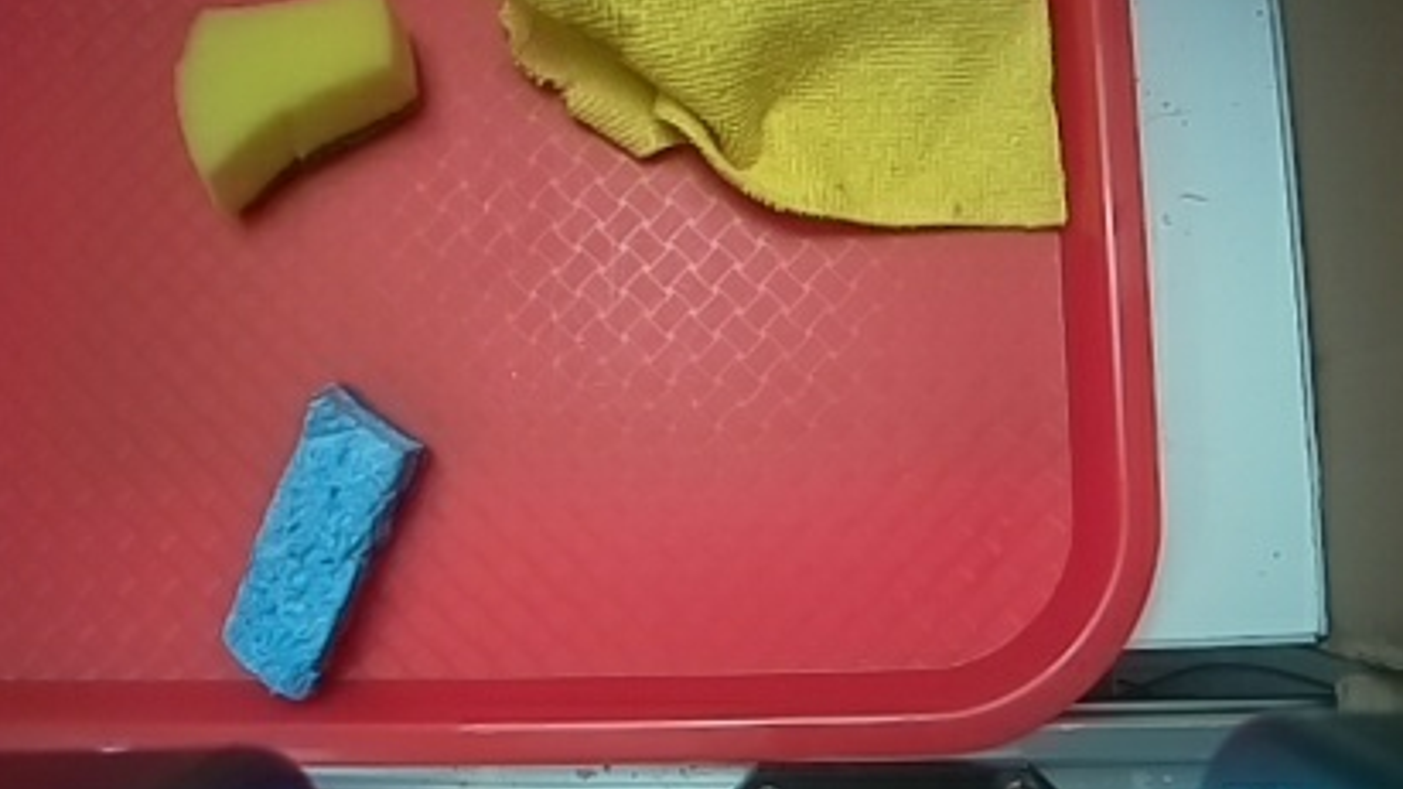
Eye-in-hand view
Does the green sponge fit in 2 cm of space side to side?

No.

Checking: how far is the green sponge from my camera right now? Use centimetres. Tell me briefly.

Close to 26.7 cm.

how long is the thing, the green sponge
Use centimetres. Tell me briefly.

Roughly 6.0 cm at its longest.

